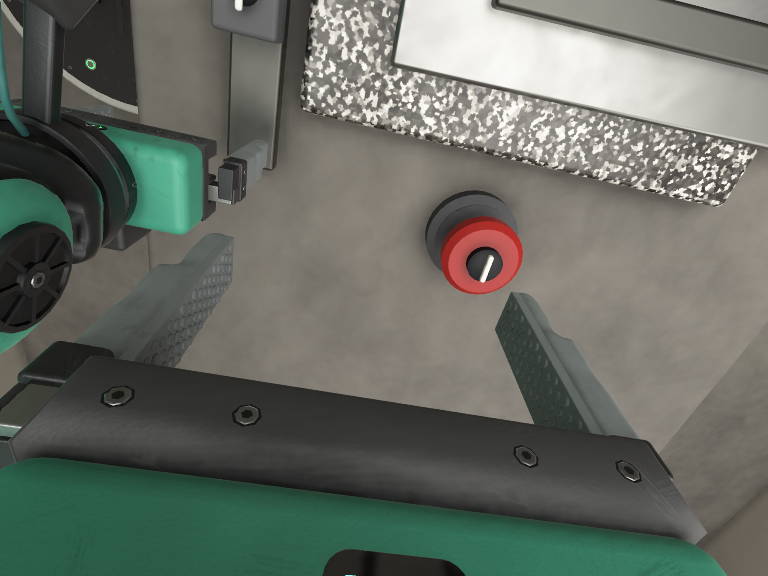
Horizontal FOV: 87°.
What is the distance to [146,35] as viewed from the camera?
36.4cm

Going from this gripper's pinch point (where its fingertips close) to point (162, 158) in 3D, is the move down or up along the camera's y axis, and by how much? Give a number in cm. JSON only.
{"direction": "up", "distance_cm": 6.5}

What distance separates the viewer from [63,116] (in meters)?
0.19

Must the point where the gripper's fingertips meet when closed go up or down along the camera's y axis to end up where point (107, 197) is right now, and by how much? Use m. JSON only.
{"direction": "up", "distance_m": 0.041}

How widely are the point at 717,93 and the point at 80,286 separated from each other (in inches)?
66.44

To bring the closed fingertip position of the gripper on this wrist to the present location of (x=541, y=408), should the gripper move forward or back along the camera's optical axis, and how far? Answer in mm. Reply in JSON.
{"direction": "back", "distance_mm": 37}

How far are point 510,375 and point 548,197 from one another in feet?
0.83

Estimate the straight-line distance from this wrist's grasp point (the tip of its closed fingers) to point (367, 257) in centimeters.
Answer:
31.1

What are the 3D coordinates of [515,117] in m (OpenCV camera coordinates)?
(0.121, -0.157, 0.373)

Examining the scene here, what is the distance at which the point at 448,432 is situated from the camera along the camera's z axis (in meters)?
0.07

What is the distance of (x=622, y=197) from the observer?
440 millimetres

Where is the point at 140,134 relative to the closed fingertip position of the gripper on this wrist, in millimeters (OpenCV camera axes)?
(-128, -83, 56)

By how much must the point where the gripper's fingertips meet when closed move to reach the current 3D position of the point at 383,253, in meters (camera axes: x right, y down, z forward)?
(0.004, -0.039, 0.307)

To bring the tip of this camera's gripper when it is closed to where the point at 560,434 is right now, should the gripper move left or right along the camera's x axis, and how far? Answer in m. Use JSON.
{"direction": "right", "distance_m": 0.040}

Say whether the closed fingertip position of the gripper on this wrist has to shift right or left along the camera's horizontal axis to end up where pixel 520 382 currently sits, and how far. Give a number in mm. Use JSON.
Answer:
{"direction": "right", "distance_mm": 53}

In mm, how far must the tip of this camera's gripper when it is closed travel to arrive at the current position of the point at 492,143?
280

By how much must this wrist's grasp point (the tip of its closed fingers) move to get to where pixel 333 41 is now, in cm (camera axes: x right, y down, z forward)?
(-3.8, -20.8, 17.9)

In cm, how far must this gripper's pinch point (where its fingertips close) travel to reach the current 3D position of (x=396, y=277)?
32.3

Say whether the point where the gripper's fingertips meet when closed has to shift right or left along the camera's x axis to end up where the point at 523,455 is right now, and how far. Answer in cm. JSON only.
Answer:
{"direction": "right", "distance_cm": 3.0}

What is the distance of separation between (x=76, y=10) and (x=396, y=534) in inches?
8.45
